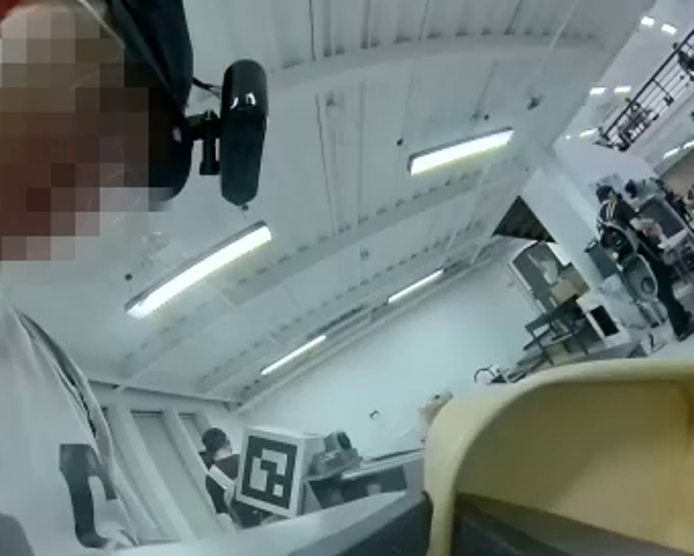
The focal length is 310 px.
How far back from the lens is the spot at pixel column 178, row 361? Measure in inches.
138.9
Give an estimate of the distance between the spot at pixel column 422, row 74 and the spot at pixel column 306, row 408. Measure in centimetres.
417.3
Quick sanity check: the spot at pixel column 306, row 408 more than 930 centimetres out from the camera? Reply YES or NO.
NO
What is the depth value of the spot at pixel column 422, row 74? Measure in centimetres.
214.7
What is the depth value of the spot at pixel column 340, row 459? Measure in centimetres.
25.2
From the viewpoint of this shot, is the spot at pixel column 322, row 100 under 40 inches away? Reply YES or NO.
NO
